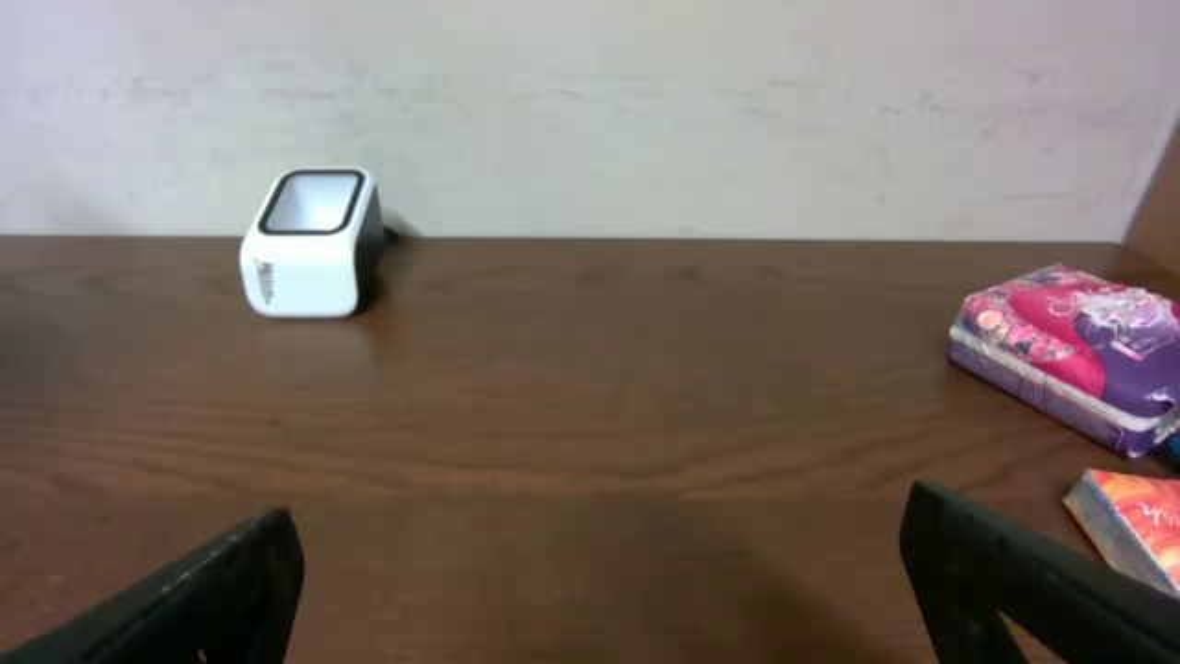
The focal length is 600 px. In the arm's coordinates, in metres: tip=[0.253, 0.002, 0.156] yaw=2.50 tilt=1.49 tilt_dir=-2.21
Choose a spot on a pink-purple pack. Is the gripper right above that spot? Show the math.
Pink-purple pack: at (1062, 334)
Spot straight below the gripper: below the picture
Gap right in the picture: about 0.288 m
Gap up in the picture: about 0.249 m
Picture right, in the arm's axes = (cos(yaw), sin(yaw)) = (cos(2.50), sin(2.50)) = (-0.801, 0.598)
Picture up, in the arm's axes = (-sin(yaw), cos(yaw)) = (-0.598, -0.801)
Move = gap right * picture right + gap up * picture up = 0.288 * (-0.801, 0.598) + 0.249 * (-0.598, -0.801) = (-0.380, -0.027) m
Target = tip + move = (0.253, 0.002) + (-0.380, -0.027) = (-0.127, -0.025) m
Distance to move = sqrt((-0.380)^2 + (-0.027)^2) = 0.381 m
Lined up (within 0.02 m)? 0.381 >= 0.02, so no
